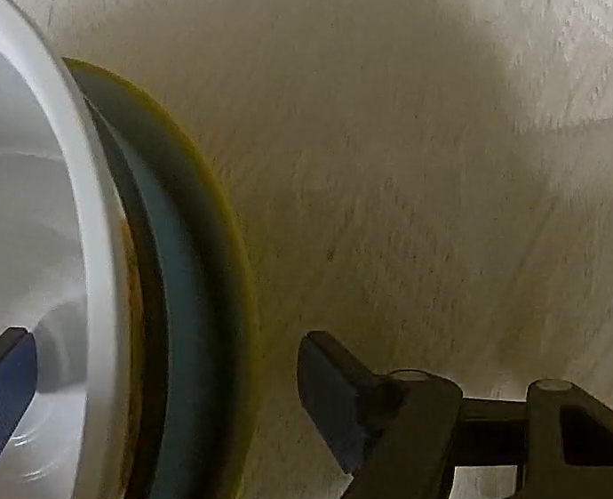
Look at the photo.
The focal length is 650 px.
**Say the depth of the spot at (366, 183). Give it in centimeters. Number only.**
17.9

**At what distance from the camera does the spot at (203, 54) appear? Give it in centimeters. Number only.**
20.7

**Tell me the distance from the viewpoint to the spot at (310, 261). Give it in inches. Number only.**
7.1

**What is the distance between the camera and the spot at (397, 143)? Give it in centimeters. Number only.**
17.8

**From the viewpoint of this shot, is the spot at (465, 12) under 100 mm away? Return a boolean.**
False

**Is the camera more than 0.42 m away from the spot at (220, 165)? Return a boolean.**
False

